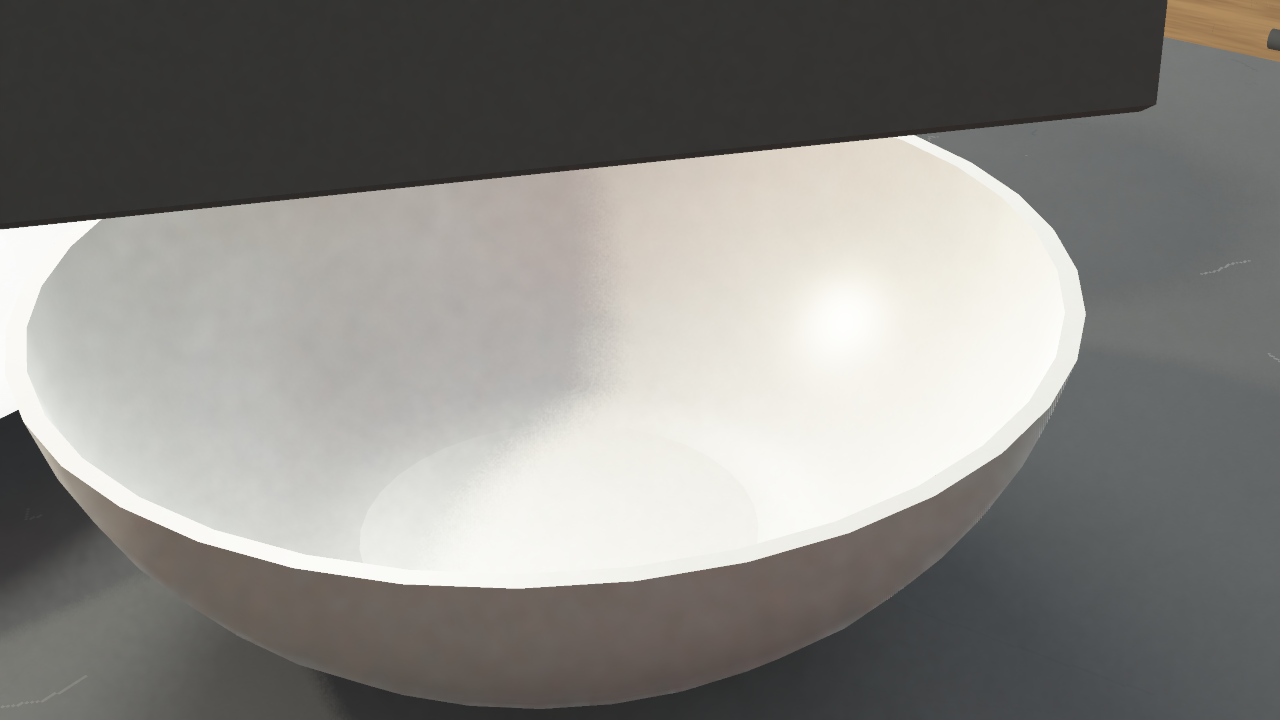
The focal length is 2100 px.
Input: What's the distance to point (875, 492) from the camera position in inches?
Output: ~13.3 inches
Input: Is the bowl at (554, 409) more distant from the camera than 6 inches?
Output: yep
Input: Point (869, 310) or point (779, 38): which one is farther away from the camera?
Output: point (869, 310)
